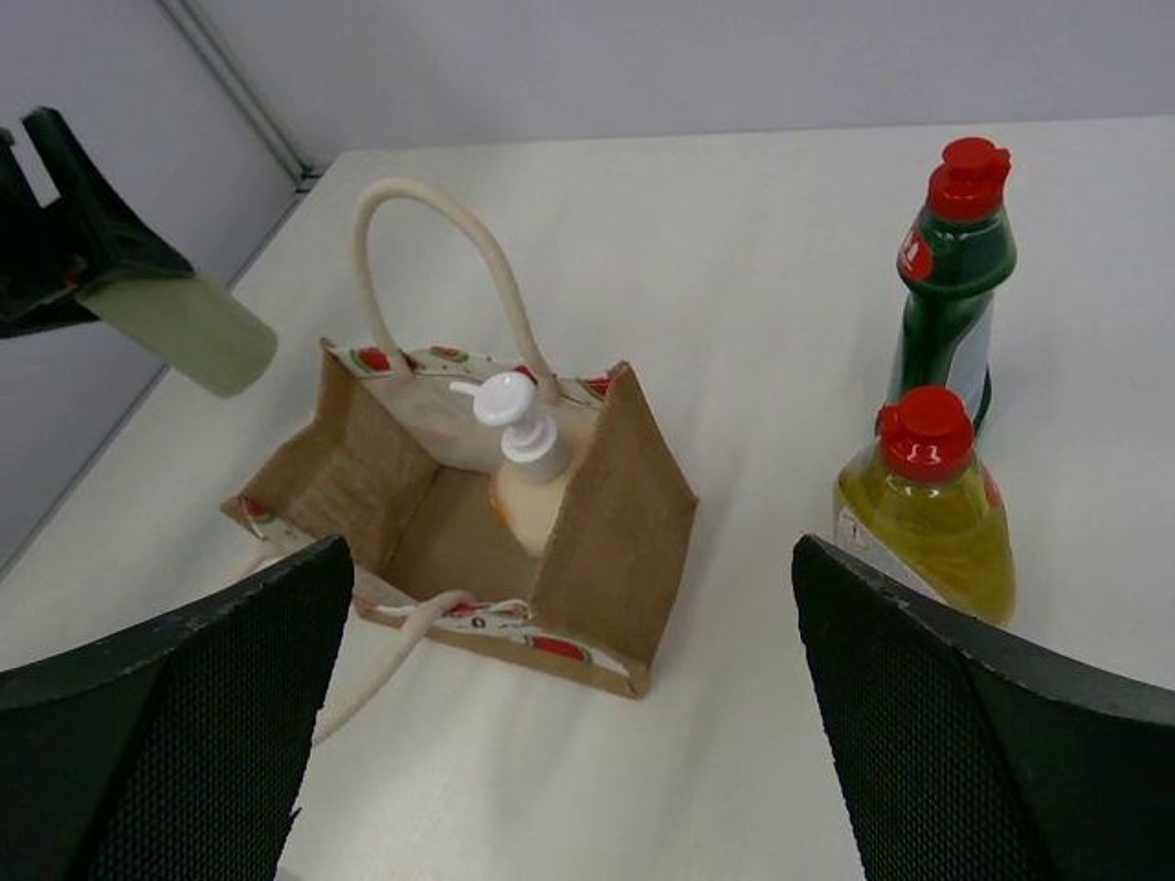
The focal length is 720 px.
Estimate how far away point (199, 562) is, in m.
0.599
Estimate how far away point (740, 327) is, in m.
0.555
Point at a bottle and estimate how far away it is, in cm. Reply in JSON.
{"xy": [957, 256], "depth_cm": 31.5}
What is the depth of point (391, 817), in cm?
42.9
